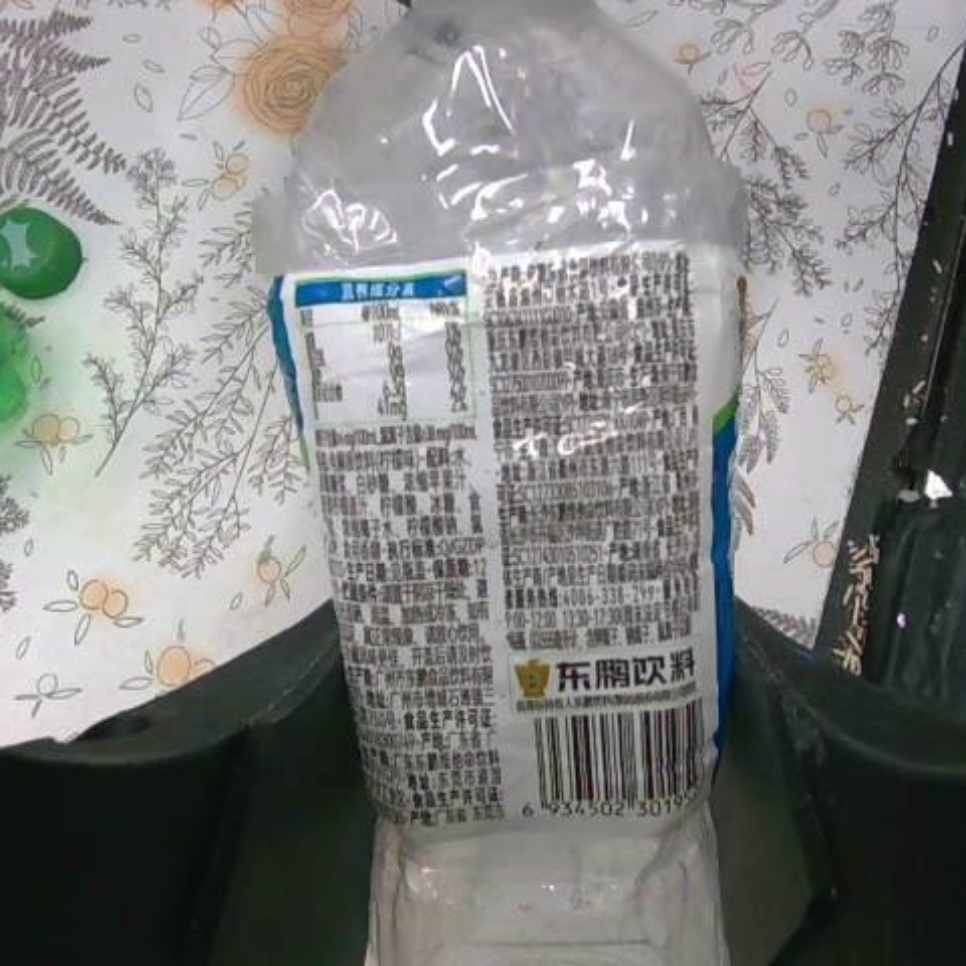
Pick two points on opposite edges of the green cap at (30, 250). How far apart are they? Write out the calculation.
Actual size ~ 2.9 cm
Opposite edges: (9, 288), (50, 217)
Apparent size = sqrt((50 - 9)**2 + (288 - 217)**2) = 82 px
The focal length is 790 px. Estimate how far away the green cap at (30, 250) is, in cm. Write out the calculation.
Distance = focal length * actual size / apparent size = 790 * 2.9 / 82 = 27.9 cm
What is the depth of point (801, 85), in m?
0.29
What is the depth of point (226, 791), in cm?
6.8
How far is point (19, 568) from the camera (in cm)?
26.1
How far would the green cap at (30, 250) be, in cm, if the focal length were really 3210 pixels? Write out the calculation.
Distance = focal length * actual size / apparent size = 3210 * 2.9 / 82 = 113.5 cm
